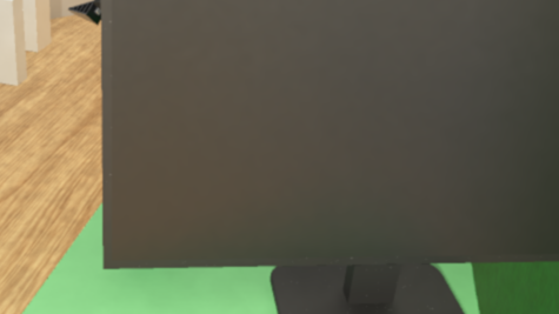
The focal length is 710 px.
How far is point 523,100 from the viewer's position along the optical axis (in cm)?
71.6

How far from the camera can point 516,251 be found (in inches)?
32.01

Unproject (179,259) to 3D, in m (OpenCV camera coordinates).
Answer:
(-0.104, 0.106, 0.744)

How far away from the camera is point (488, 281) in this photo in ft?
6.523

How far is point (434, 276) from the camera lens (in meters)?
0.887

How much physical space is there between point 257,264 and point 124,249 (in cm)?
14.0

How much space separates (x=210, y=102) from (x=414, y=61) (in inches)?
7.87

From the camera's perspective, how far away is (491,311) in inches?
75.30

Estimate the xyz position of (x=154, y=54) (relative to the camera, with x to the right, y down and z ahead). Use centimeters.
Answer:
(-11.2, -9.2, 63.2)

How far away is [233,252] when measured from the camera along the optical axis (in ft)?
2.464

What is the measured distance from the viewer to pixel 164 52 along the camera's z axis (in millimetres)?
632

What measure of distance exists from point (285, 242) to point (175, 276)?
6.68 inches

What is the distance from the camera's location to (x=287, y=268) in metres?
0.872

